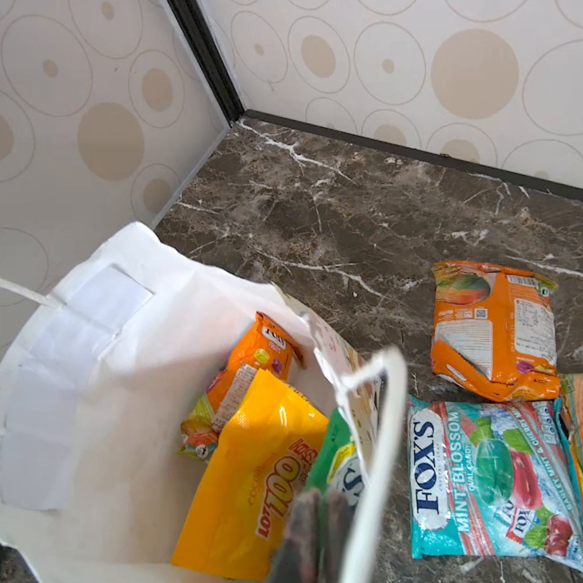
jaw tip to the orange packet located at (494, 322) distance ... 33.2 cm
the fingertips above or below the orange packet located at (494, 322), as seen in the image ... below
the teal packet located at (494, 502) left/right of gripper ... right
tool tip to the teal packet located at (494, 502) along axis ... 14.9 cm
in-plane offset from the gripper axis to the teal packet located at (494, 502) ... 15.0 cm to the right / 19.8 cm down
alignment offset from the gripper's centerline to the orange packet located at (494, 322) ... 17.7 cm to the right / 9.7 cm down
